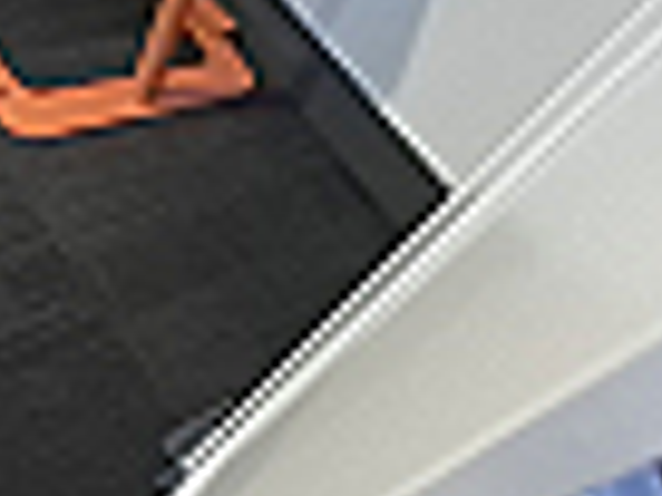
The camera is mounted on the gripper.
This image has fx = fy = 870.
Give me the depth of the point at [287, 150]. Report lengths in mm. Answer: roughly 1183 mm
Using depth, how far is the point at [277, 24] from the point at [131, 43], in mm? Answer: roughly 216 mm
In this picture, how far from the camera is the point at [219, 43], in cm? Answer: roughly 123.5 cm
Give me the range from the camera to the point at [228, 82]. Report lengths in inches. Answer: roughly 47.2 in
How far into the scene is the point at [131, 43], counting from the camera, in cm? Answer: roughly 115.4 cm
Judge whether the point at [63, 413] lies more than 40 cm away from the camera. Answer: yes
